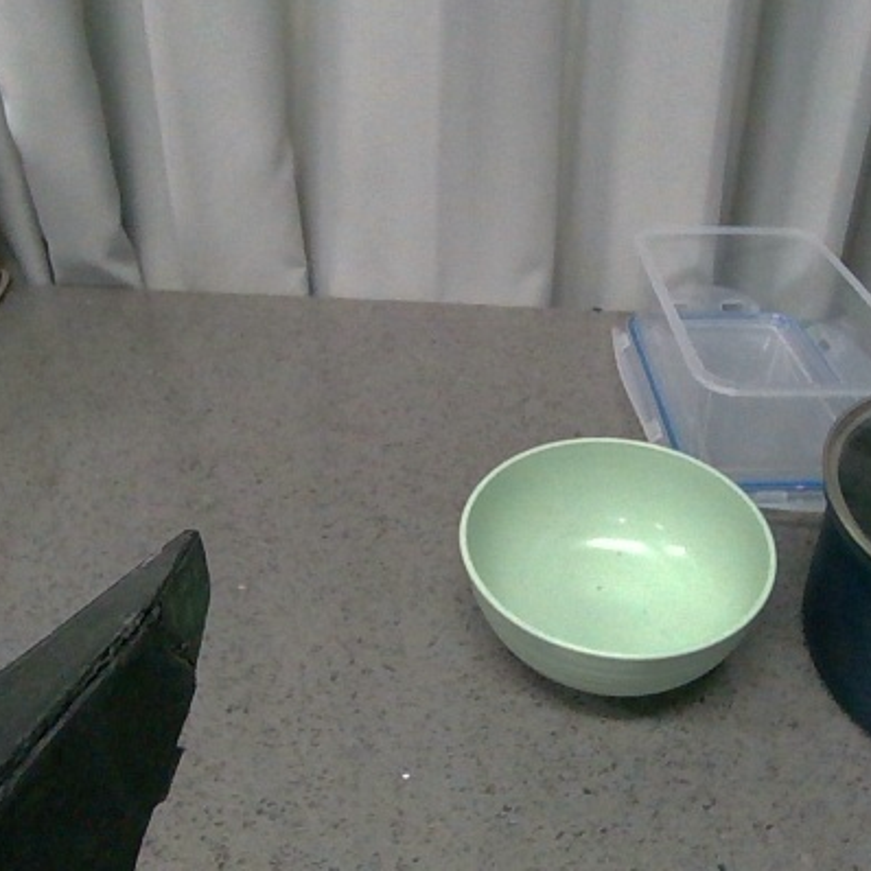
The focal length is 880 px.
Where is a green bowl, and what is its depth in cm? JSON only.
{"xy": [620, 563], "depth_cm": 43.0}
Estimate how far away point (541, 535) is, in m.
0.427
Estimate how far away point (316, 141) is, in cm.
63.9
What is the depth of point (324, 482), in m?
0.503
